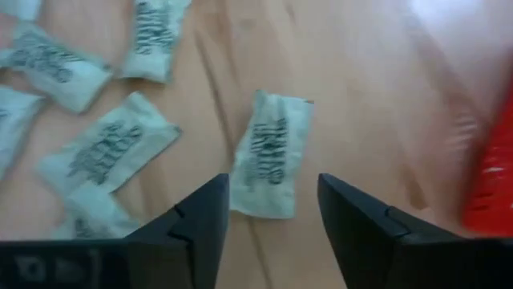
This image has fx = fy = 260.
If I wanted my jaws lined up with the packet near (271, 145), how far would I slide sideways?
3 mm to the left
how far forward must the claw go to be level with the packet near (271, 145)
20 mm
